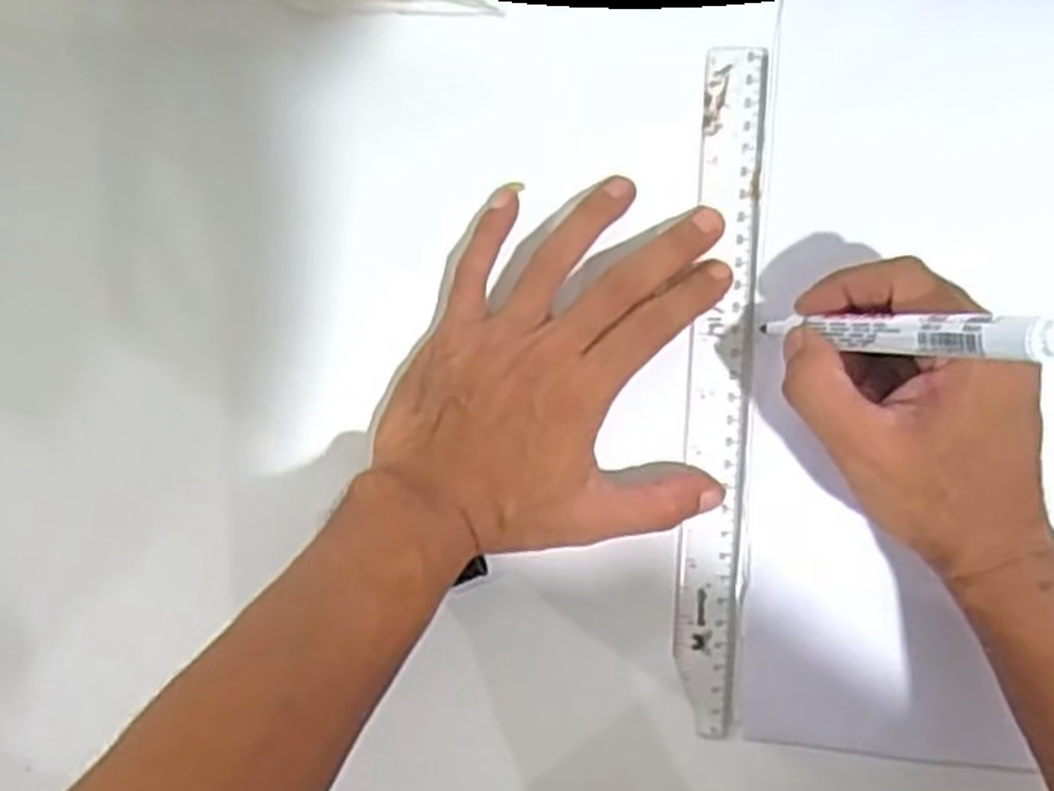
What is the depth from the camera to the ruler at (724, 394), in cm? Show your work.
Edges: (737, 46), (698, 733)
Actual span parallel to the image plane: about 30.6 cm
Span in the image = sqrt((737 - 698)^2 + (733 - 46)^2) = 688 px
Focal length: about 980 px
Distance = focal length * actual span / span in the image = 980 * 30.6 / 688 = 43.6 cm
